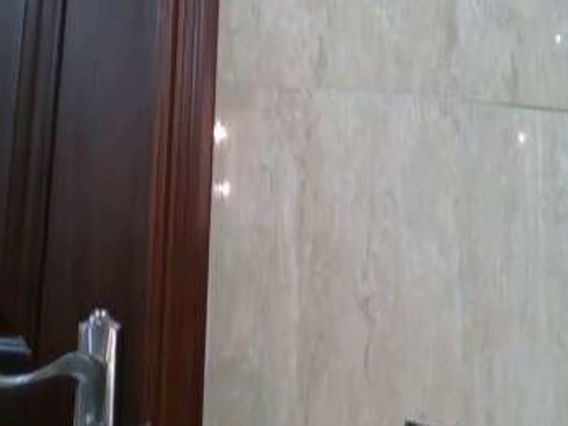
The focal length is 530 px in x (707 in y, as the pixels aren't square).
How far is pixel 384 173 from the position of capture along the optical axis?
52.1 cm

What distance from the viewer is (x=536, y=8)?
57.2cm

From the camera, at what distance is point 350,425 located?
0.475 meters

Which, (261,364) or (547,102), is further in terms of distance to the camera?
(547,102)

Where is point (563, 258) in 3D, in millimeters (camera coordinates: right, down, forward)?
(269, 34, 527)

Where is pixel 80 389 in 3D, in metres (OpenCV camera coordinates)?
(-0.211, 0.136, 0.526)

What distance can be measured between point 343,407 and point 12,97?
1.454 ft

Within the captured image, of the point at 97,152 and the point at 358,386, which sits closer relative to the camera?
the point at 358,386

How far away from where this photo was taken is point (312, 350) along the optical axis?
483 millimetres

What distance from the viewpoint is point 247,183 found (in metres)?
0.504

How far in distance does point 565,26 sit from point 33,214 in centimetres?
58.3

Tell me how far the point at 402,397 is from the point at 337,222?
135 mm

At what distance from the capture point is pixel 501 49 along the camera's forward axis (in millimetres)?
559

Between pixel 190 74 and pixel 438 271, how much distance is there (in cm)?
27.3

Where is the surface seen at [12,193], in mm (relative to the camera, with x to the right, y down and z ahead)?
(-301, -17, 566)

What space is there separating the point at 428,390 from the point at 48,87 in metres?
0.474

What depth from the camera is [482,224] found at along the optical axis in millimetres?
523

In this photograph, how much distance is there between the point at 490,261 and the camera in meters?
0.518

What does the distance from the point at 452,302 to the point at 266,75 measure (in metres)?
0.242

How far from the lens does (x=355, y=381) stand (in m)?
0.482
